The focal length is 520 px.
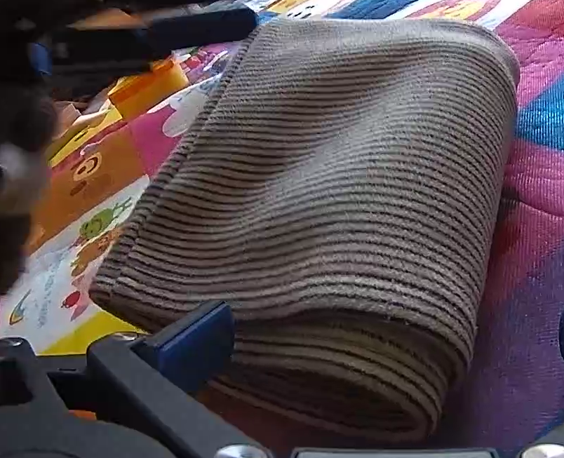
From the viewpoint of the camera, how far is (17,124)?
0.649 feet

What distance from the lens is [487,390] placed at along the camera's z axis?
0.15m

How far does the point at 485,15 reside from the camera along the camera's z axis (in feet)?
1.21

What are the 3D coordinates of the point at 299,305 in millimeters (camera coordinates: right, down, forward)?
(4, 19, 127)

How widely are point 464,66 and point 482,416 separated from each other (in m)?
0.12

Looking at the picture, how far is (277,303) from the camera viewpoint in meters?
0.13

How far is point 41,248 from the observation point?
49.3 centimetres

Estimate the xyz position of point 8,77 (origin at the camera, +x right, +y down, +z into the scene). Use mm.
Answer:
(-118, -59, 192)

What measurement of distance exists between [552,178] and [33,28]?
220mm

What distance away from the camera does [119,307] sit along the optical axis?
0.16 m

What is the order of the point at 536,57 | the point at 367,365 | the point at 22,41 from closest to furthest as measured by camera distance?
the point at 367,365 < the point at 22,41 < the point at 536,57

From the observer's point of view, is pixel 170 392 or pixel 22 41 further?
pixel 22 41

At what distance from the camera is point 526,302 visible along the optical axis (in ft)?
0.55

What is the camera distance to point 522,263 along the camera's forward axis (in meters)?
0.18

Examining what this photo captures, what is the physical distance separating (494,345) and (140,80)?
66.5 centimetres

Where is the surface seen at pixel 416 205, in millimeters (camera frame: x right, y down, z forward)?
(35, -6, 135)

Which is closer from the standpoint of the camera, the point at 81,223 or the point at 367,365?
the point at 367,365

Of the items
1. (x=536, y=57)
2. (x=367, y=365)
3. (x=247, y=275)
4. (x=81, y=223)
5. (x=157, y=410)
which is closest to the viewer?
(x=157, y=410)

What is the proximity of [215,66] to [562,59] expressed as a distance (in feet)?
1.92

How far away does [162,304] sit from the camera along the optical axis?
5.90 inches

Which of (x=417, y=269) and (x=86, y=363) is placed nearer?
(x=86, y=363)

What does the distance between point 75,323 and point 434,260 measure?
0.29m

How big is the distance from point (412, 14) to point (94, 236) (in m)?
0.37
